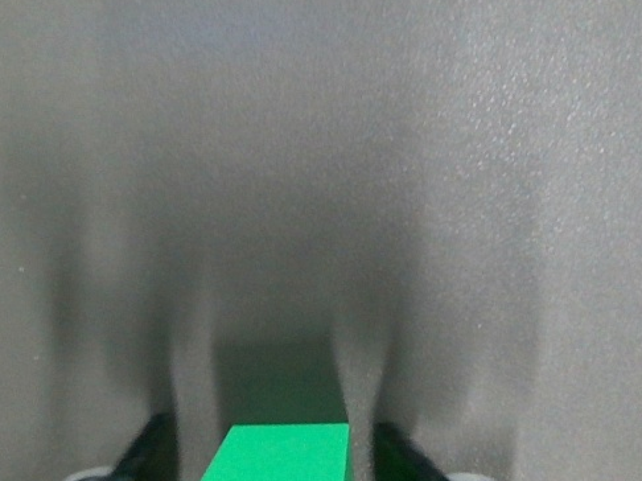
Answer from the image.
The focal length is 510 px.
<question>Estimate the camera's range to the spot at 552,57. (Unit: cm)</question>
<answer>About 12.9 cm</answer>
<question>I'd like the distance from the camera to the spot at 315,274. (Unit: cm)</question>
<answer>About 14.0 cm</answer>
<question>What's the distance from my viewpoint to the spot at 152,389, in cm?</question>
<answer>About 14.7 cm</answer>
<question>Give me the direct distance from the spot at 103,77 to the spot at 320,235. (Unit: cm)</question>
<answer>About 7.3 cm</answer>
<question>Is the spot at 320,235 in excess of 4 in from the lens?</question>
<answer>Yep</answer>
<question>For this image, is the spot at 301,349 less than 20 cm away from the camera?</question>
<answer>Yep</answer>
